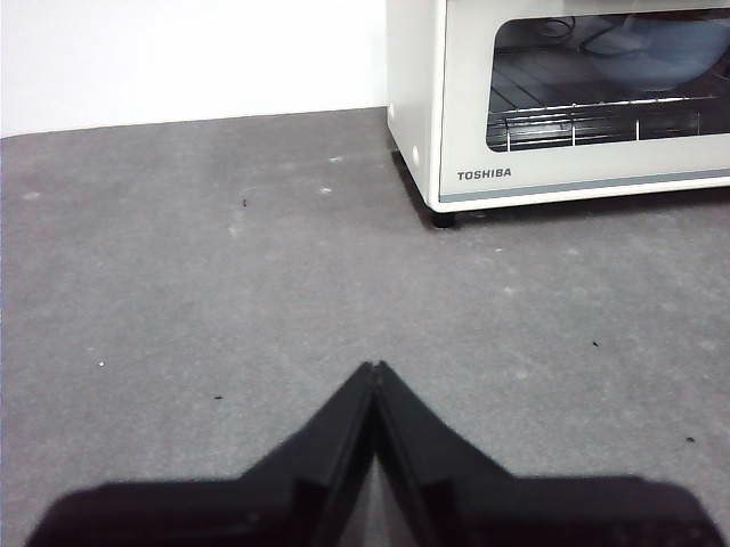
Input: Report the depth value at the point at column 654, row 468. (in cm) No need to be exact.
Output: 24 cm
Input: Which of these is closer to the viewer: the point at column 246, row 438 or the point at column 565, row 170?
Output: The point at column 246, row 438
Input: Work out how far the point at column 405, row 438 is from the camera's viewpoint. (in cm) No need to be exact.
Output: 9 cm
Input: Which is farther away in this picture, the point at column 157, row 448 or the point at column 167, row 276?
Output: The point at column 167, row 276
